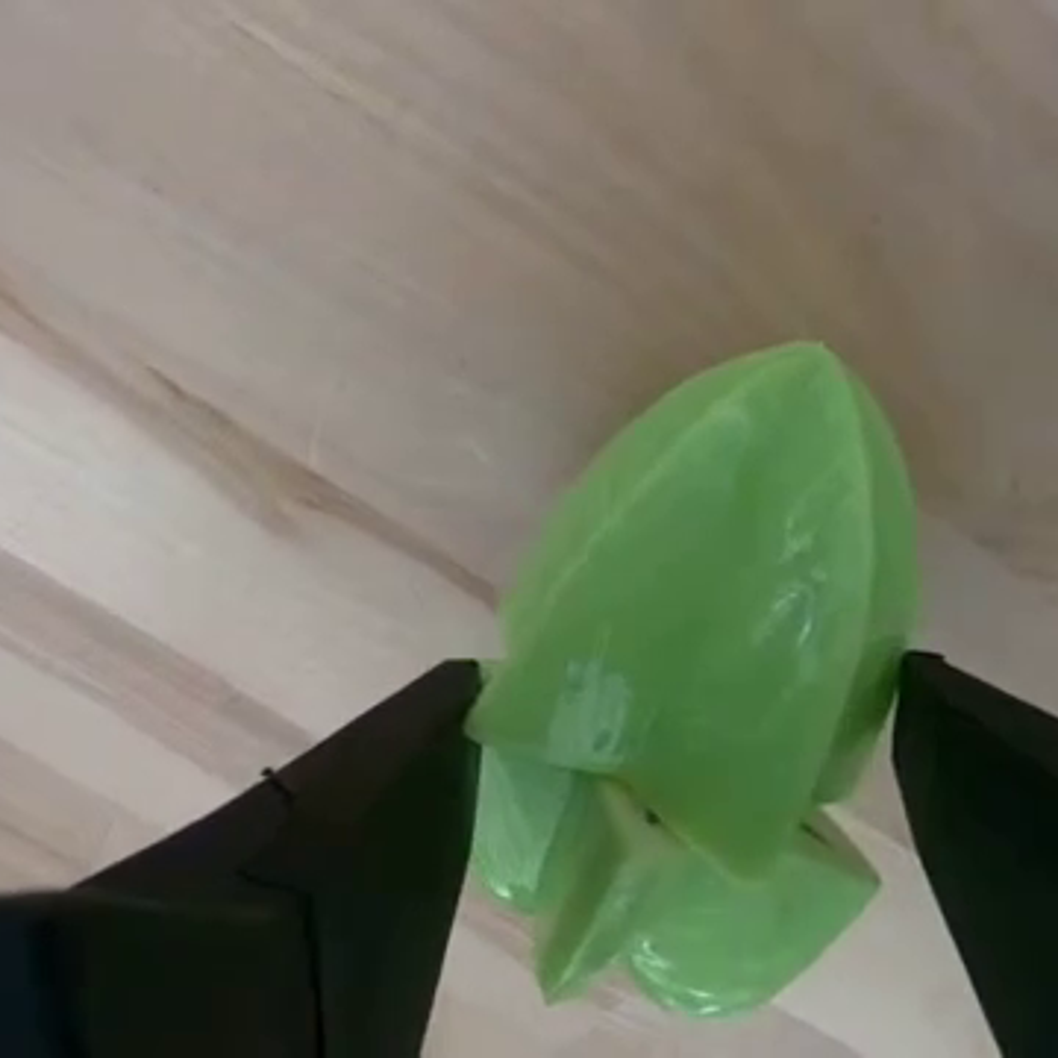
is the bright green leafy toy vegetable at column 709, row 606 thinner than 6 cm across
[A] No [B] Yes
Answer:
B
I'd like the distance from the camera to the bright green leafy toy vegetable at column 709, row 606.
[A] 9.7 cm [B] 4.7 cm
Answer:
A
